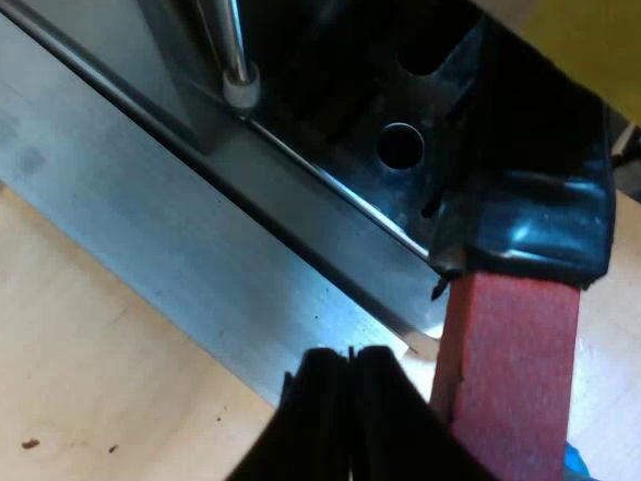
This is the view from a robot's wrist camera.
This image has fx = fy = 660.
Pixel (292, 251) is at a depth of 0.257 m.
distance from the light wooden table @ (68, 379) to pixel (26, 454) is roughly 0.035 m
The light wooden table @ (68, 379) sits 0.293 m from the camera.
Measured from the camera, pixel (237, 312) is 0.251 m away.
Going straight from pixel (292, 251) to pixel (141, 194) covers 0.063 m.
